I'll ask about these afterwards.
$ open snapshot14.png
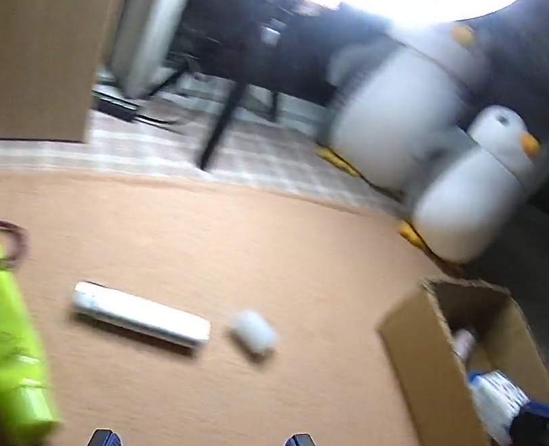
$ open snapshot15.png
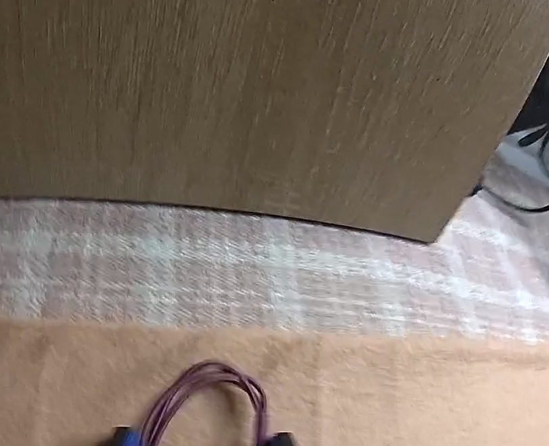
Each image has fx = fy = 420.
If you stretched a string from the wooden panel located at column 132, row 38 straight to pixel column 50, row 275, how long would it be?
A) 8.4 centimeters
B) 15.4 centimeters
A)
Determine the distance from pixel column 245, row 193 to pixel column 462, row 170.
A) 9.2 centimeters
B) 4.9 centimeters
A)
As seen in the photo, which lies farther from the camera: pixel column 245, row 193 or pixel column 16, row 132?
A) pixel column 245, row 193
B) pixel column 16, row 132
A)
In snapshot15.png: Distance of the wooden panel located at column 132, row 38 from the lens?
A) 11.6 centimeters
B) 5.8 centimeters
A)
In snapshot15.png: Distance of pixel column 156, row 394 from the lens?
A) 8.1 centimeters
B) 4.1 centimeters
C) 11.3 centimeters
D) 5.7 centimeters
C)
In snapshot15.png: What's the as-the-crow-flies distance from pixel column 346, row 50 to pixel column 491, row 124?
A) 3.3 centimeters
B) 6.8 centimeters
B)
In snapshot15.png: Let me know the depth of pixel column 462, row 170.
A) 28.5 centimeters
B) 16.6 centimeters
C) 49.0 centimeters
B)
